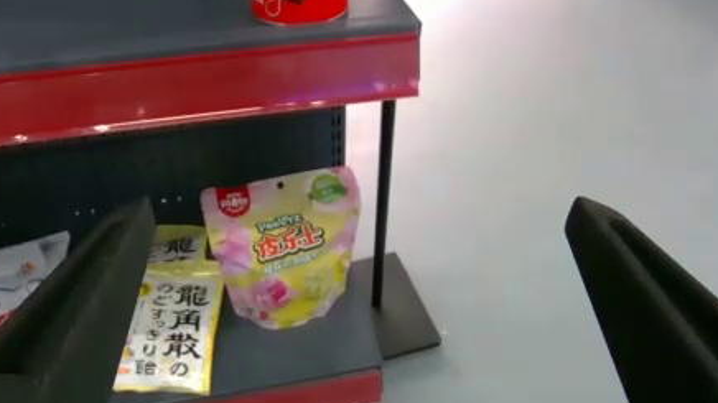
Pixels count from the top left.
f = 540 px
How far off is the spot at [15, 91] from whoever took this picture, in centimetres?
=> Maybe 31.4 centimetres.
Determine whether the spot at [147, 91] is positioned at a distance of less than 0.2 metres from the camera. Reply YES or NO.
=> NO
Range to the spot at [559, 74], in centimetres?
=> Roughly 226.9 centimetres from the viewpoint.
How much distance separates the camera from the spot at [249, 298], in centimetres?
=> I'd estimate 66.8 centimetres.
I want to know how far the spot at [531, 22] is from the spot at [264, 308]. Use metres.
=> I get 2.306 metres.
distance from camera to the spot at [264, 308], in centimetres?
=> Approximately 67.7 centimetres.
